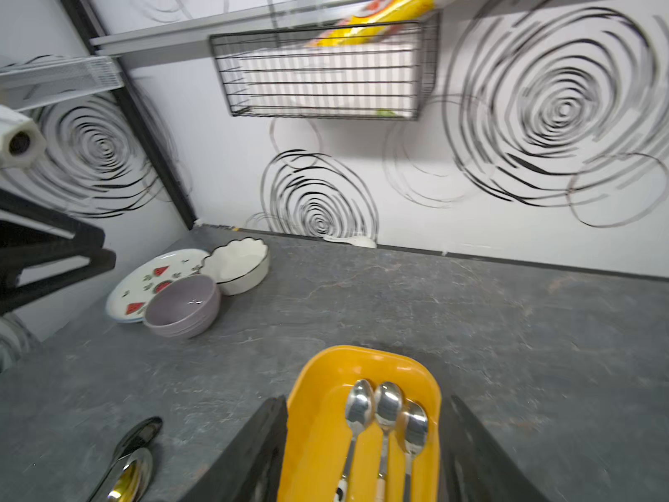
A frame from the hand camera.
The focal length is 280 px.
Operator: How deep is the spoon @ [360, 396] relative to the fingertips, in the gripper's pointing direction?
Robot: 17.1 cm
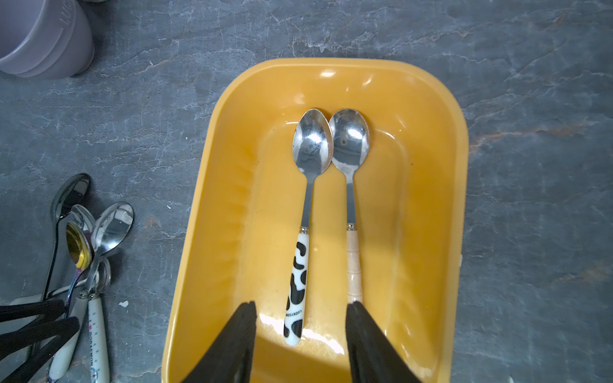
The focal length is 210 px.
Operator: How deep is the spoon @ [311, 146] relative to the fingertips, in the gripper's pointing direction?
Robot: 11.7 cm
